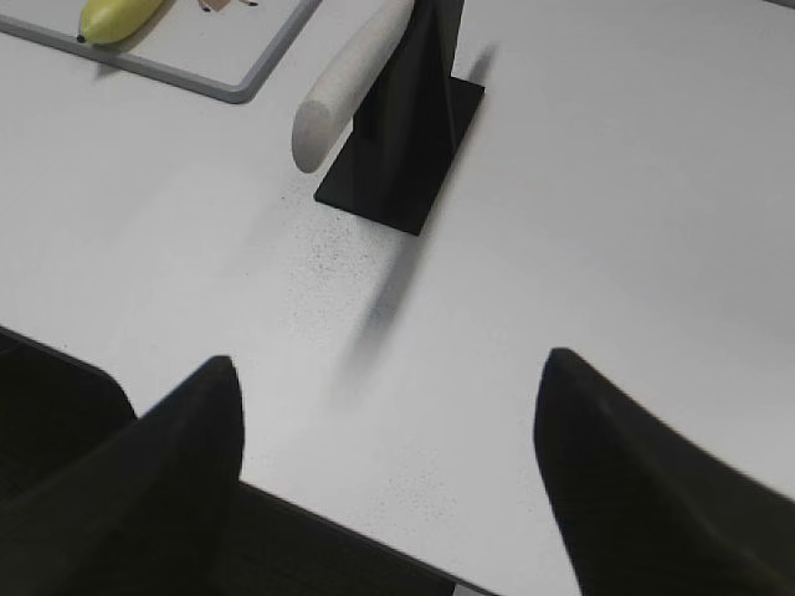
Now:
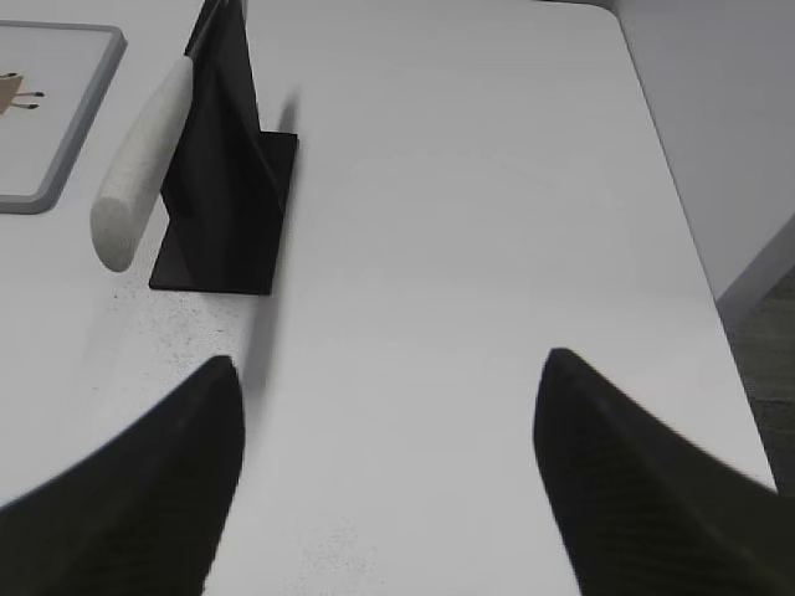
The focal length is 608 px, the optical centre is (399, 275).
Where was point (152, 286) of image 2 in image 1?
[316, 197]
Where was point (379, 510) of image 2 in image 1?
[469, 469]
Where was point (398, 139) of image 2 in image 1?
[586, 116]
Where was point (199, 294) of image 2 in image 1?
[355, 217]
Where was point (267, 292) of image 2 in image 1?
[416, 232]
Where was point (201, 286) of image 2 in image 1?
[359, 210]
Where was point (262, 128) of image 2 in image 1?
[453, 74]
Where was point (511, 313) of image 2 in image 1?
[656, 324]
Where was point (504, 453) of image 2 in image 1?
hidden
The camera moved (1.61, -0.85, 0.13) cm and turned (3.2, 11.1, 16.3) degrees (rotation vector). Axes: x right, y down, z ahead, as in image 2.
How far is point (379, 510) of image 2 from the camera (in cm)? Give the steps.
Same point in image 1: (469, 469)
Lens distortion: small
With the camera's turn undone = (469, 469) rotated by (-3.2, -11.1, -16.3) degrees = (409, 493)
Parallax in x = 409 - 379 = 30 px
Pixels from centre = 409 - 399 = 10 px
Depth = (focal length · move right - pixels from centre · move ahead) / parallax = (608 · 1.61 - 10 · 0.13) / 30 = (978.88 - 1.3) / 30 = 977.58 / 30 = 32.6 cm
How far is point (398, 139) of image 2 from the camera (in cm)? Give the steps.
Same point in image 1: (586, 116)
Lens distortion: small
With the camera's turn undone = (586, 116) rotated by (-3.2, -11.1, -16.3) degrees = (418, 128)
Parallax in x = 418 - 398 = 20 px
Pixels from centre = 418 - 399 = 19 px
Depth = (focal length · move right - pixels from centre · move ahead) / parallax = (608 · 1.61 - 19 · 0.13) / 20 = (978.88 - 2.47) / 20 = 976.41 / 20 = 48.8 cm
